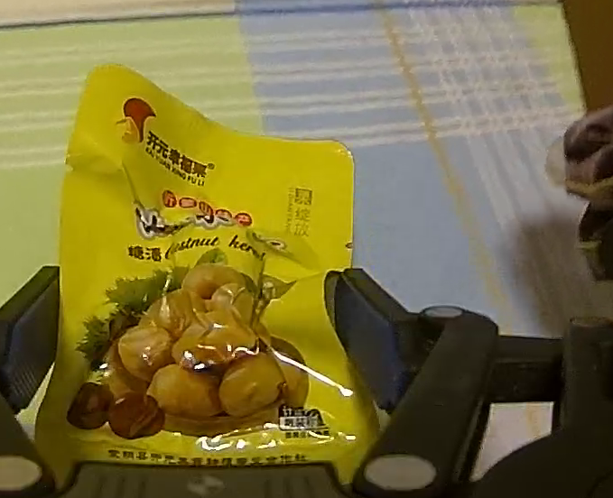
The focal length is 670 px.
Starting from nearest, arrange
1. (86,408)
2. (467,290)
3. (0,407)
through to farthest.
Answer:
(0,407) < (86,408) < (467,290)

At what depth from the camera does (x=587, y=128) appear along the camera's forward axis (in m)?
0.188

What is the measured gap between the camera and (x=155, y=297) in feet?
0.486

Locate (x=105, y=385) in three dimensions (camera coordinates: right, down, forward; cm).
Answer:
(-4.2, 3.0, 13.7)

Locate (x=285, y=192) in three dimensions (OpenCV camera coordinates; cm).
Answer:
(-0.5, -1.5, 17.5)

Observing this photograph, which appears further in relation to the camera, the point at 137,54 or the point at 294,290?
the point at 137,54

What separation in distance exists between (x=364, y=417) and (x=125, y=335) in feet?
0.182

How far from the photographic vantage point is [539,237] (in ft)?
0.864

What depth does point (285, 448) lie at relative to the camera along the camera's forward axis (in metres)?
0.140

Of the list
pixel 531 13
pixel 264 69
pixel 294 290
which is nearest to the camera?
pixel 294 290

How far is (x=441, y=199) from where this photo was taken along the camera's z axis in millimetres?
263

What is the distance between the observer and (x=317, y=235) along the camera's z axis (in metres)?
0.172

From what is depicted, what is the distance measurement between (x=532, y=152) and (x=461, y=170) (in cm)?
3.8

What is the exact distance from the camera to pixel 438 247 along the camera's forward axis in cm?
25.3

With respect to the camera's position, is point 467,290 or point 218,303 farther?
point 467,290

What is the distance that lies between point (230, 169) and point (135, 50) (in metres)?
0.125

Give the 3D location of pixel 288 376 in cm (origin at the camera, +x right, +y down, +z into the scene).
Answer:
(-0.3, 2.8, 14.5)

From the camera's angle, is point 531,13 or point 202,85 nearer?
point 202,85

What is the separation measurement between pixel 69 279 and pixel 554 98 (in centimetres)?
24.5

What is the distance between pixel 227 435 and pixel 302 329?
0.030m

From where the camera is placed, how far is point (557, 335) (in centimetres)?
24.6

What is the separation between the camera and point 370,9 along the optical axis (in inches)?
11.93

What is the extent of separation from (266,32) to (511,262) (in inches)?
5.64
